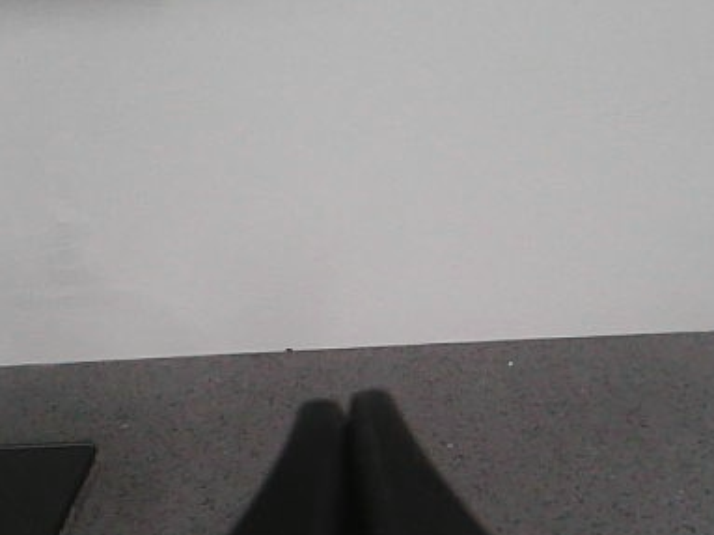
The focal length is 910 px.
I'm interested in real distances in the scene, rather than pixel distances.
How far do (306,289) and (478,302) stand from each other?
0.118 metres

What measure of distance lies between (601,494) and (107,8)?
15.24 inches

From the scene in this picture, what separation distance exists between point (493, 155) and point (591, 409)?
0.167m

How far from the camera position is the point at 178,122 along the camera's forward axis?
56.5 cm

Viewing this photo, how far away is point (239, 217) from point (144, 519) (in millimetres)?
200

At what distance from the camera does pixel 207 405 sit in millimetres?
570

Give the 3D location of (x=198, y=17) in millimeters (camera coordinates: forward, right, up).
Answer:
(539, -95, 150)

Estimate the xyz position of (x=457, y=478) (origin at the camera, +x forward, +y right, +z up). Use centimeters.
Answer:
(49.2, 5.3, -11.1)

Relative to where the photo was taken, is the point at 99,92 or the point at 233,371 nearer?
the point at 99,92

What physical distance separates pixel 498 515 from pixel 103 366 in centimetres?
29.3

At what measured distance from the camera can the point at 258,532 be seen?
83mm

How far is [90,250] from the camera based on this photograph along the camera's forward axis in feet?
1.968

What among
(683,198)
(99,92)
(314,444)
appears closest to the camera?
(314,444)

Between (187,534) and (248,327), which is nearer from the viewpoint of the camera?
(187,534)

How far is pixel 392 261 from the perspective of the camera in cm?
61.1

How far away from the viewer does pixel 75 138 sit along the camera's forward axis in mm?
568

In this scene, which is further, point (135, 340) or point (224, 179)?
point (135, 340)

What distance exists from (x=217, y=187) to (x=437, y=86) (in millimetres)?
154

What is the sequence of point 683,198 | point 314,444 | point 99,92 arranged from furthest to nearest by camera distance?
1. point 683,198
2. point 99,92
3. point 314,444

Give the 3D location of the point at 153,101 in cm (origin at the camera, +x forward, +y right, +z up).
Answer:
(55.9, -12.6, 10.3)

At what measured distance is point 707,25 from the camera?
0.549 m

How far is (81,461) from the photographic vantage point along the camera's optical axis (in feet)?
1.705

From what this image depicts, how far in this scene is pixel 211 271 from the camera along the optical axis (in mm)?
609
